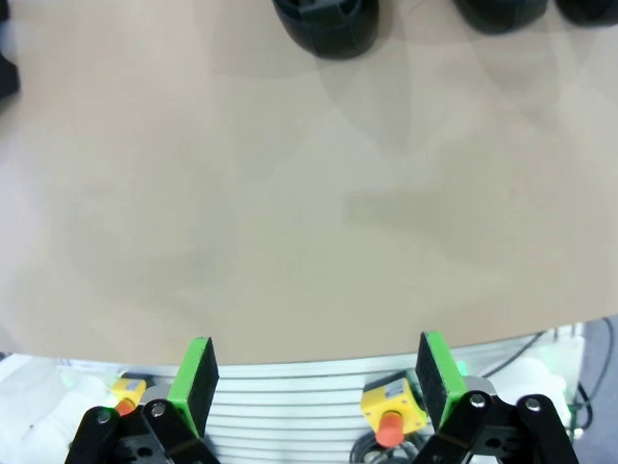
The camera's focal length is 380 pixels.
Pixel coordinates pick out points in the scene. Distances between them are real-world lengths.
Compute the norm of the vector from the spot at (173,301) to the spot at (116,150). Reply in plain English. 0.180 m or so.
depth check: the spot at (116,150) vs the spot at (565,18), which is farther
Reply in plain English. I think the spot at (116,150).
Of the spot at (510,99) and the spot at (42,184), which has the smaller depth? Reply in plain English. It's the spot at (510,99).
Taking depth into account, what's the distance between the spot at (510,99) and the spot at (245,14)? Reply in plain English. Roughly 0.242 m.
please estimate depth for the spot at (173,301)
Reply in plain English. Maybe 0.407 m.
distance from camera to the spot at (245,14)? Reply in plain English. Approximately 0.297 m.
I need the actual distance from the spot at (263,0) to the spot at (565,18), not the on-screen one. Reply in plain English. 0.269 m
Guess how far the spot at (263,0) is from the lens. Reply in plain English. I'd estimate 0.290 m.
